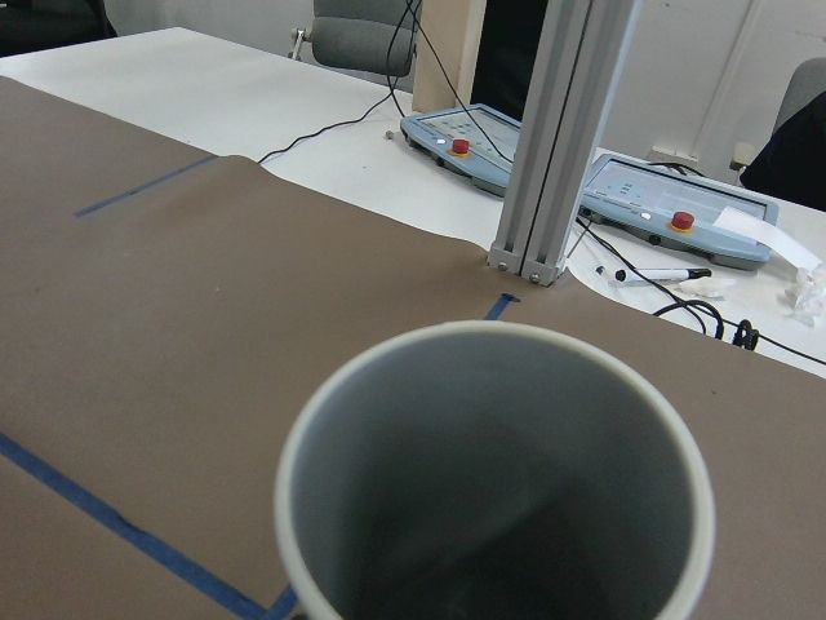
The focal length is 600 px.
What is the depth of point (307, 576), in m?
0.087
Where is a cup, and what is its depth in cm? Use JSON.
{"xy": [483, 470], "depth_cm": 14.5}
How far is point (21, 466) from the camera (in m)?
0.352
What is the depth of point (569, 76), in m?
0.457
